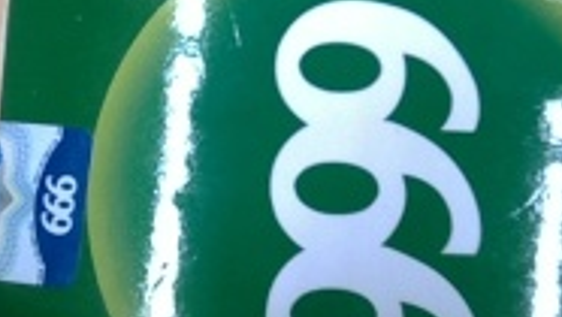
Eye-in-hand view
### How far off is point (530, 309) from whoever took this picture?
7 cm, roughly.

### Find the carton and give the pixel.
(379, 149)

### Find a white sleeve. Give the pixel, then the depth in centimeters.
No white sleeve in view, so I can't say.

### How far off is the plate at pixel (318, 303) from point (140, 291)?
I can't see the plate here.

